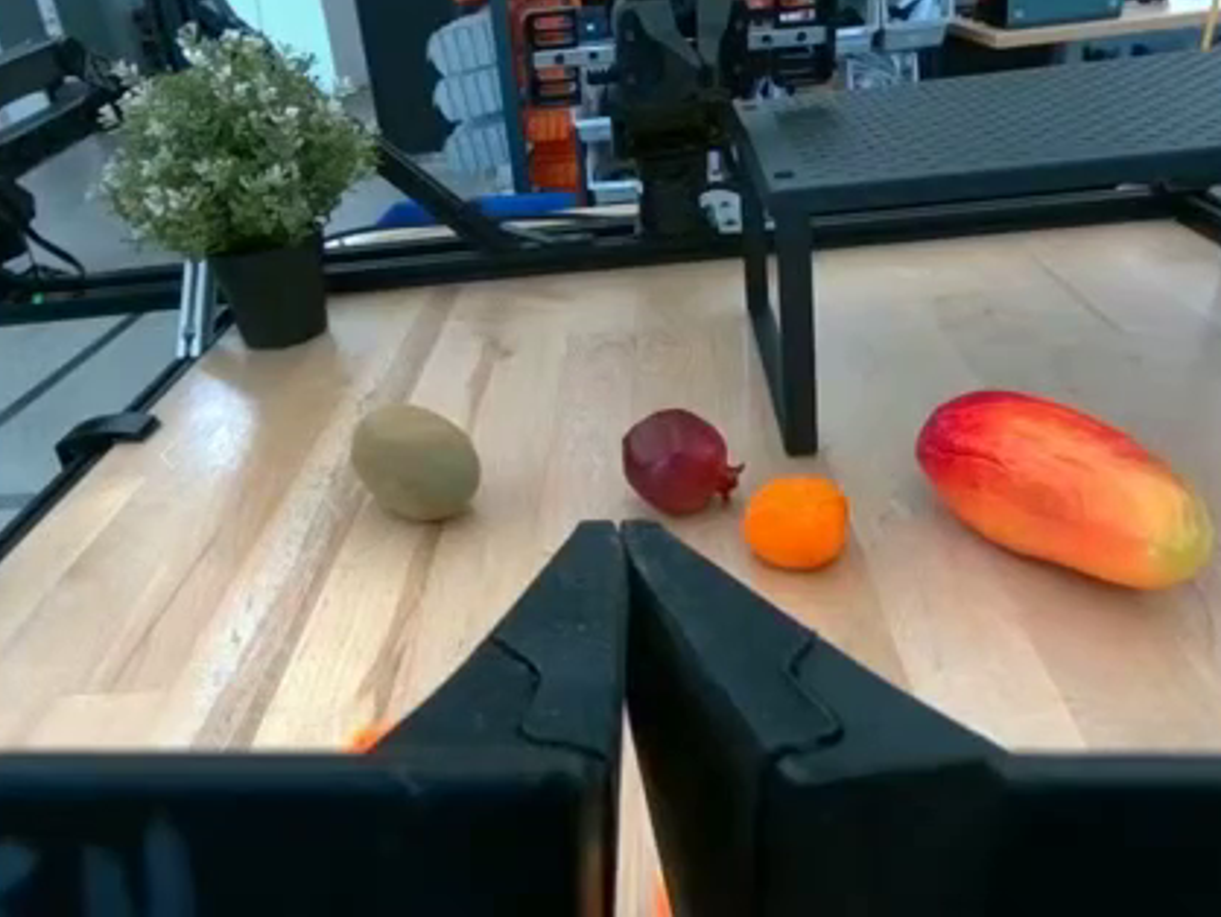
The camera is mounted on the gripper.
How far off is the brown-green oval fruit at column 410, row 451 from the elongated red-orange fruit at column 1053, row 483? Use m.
0.268 m

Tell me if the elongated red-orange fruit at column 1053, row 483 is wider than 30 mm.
yes

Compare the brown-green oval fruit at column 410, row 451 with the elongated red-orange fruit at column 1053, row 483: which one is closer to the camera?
the elongated red-orange fruit

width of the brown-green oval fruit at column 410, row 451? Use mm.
65 mm

